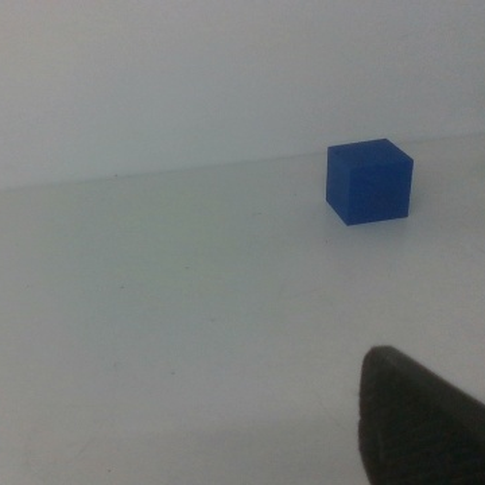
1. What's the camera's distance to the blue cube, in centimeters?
49.0 cm.
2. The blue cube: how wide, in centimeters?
6.6 cm.
